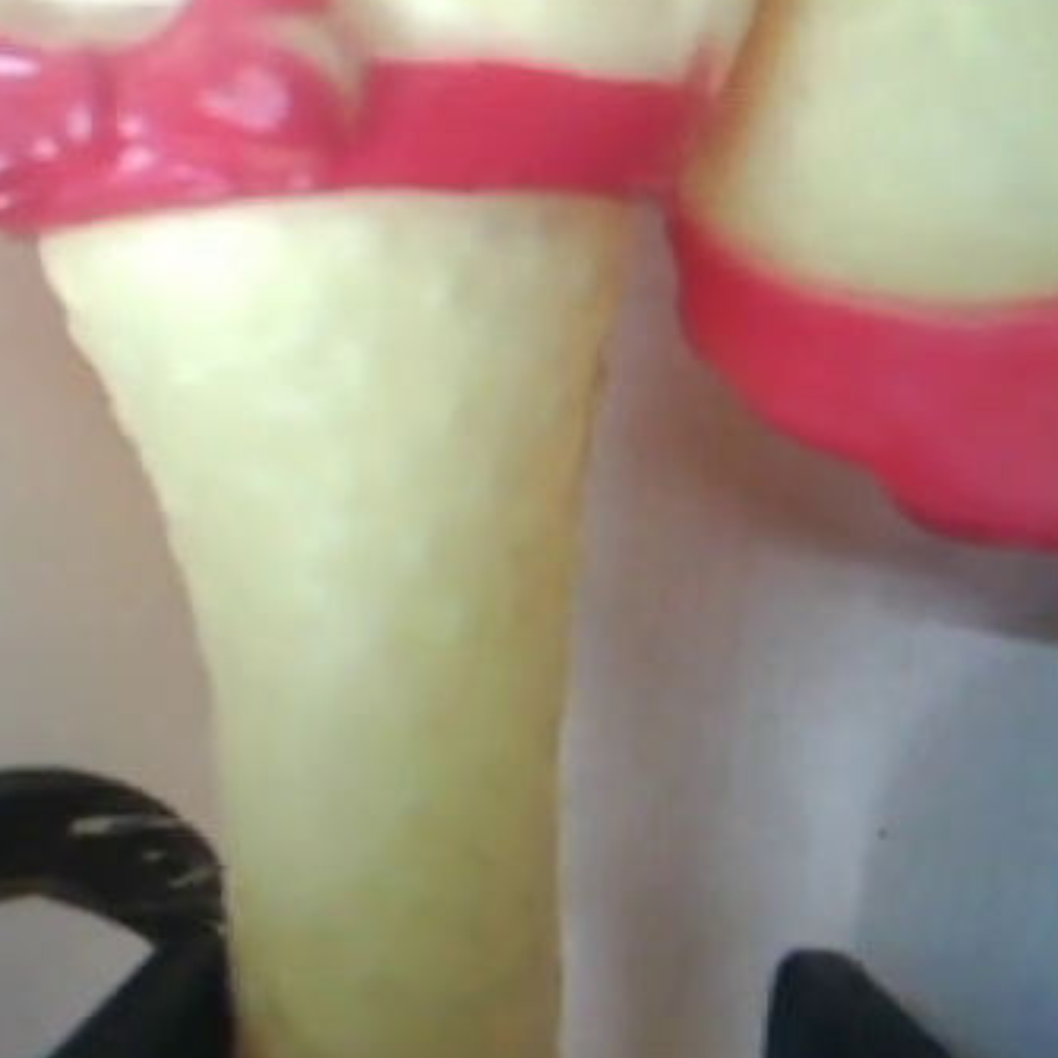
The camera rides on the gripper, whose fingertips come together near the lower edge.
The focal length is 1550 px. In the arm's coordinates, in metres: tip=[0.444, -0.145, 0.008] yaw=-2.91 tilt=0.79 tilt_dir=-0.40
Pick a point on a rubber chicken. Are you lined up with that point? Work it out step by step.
Rubber chicken: pixel (971, 153)
Spot straight below the gripper: (512, 1056)
Gap right in the image ≈ 0.037 m
Gap up in the image ≈ 0.063 m
Image right, in the arm's axes = (cos(yaw), sin(yaw)) = (cos(-2.91), sin(-2.91)) = (-0.973, -0.230)
Image up, in the arm's axes = (-sin(yaw), cos(yaw)) = (0.230, -0.973)
Move = gap right · image right + gap up · image up = 0.037 · (-0.973, -0.230) + 0.063 · (0.230, -0.973) = (-0.022, -0.070) m
Target = tip + move = (0.444, -0.145) + (-0.022, -0.070) = (0.422, -0.215) m
Length of the move = √((-0.022)² + (-0.070)²) = 0.073 m
Lined up (within 0.02 m)? 0.073 ≥ 0.02, so no
